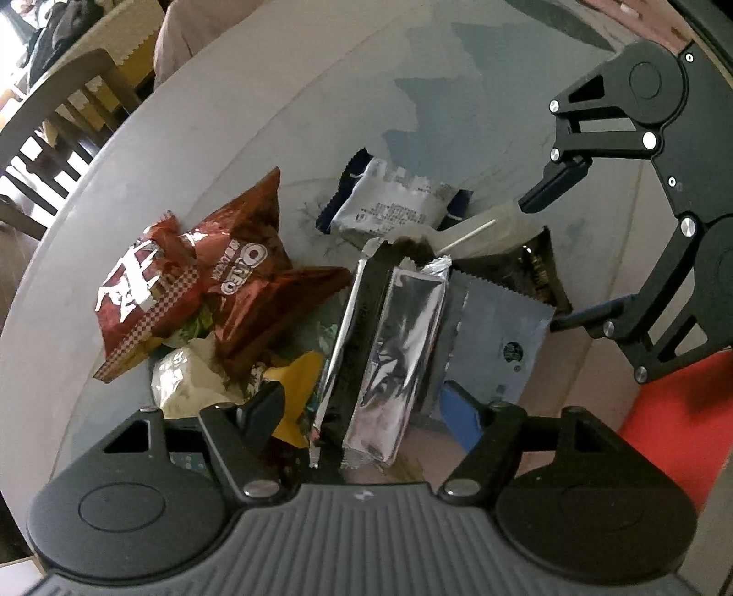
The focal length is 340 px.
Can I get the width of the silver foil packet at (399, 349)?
3 centimeters
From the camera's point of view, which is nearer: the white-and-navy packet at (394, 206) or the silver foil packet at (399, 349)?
the silver foil packet
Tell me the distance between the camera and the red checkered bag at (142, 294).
18 centimeters
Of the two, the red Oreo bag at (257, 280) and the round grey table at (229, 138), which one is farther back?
the round grey table
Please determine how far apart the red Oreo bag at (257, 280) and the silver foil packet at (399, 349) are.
8 centimeters
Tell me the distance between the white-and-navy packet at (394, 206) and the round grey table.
16 centimeters
